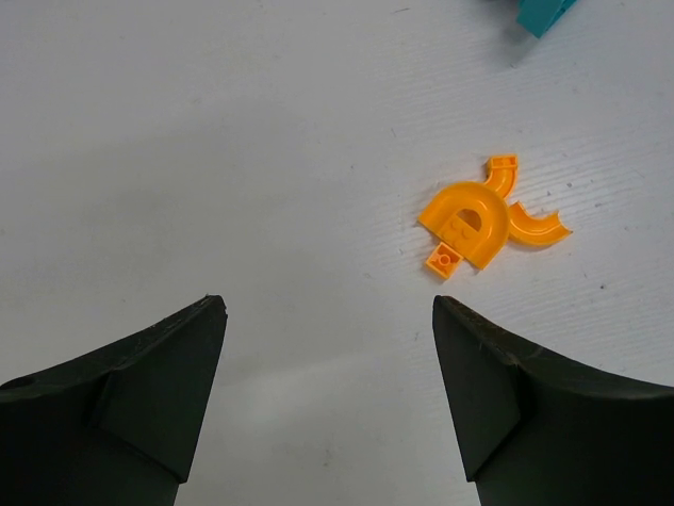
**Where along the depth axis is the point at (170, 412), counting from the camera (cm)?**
The point at (170, 412) sits about 10.5 centimeters away.

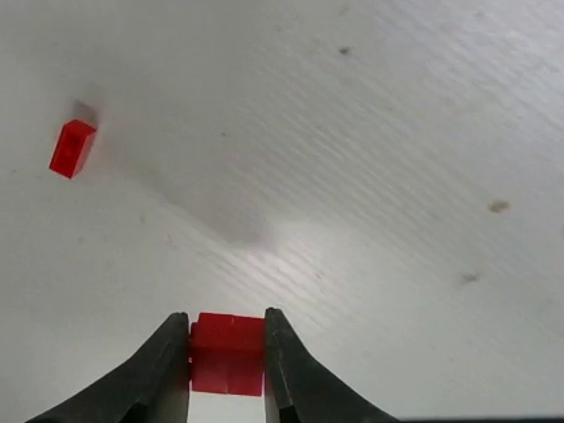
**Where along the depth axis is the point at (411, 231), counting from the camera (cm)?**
The point at (411, 231) sits about 18.0 centimeters away.

